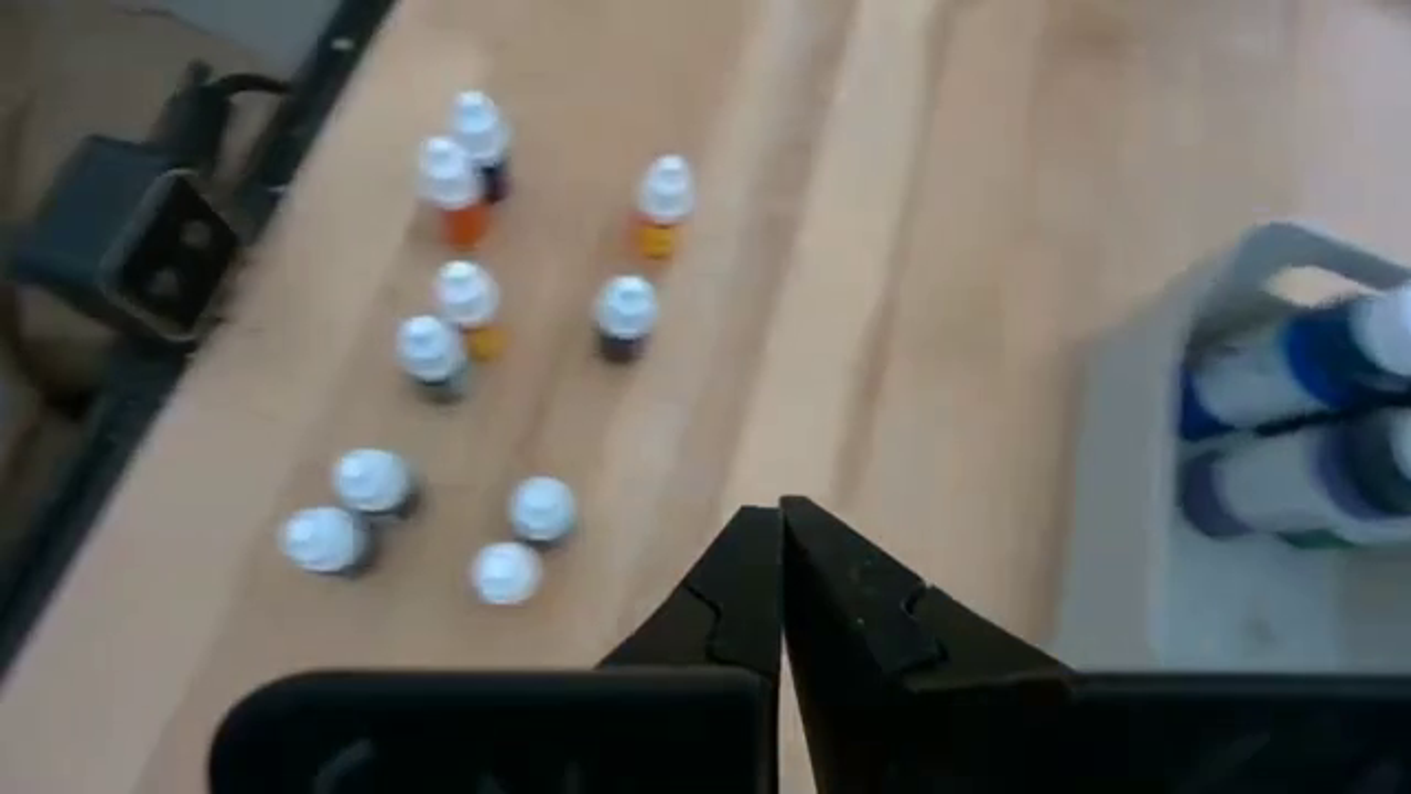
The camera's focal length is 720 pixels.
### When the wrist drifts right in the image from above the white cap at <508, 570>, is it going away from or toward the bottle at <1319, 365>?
toward

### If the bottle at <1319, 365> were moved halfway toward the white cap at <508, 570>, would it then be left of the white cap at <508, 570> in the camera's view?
no

